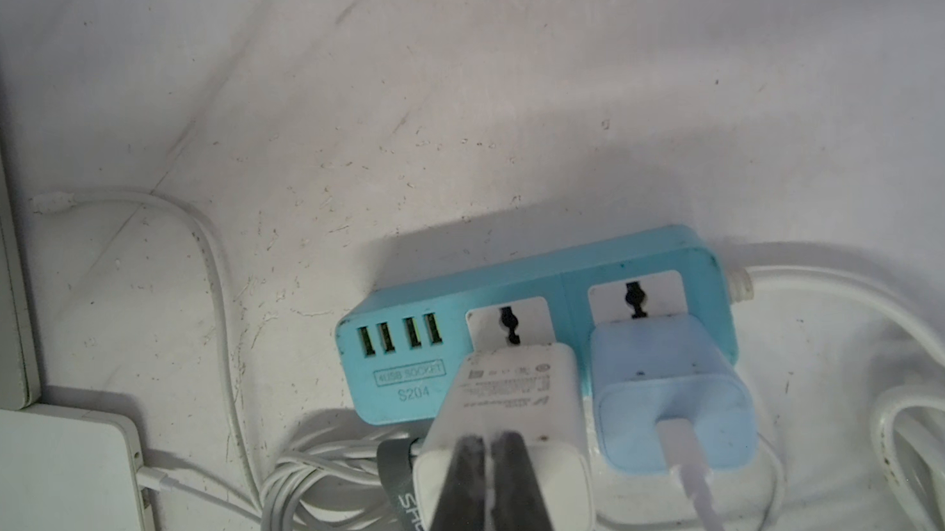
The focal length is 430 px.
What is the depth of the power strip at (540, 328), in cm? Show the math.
Actual span ≈ 16.1 cm
Edge pixels: (344, 370), (726, 289)
Apparent span = √((726 - 344)² + (370 - 289)²) = 390 px
Distance = focal length · actual span / apparent span = 430 · 16.1 / 390 = 17.8 cm
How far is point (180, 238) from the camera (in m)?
0.23
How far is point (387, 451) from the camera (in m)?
0.20
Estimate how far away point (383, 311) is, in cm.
18.6
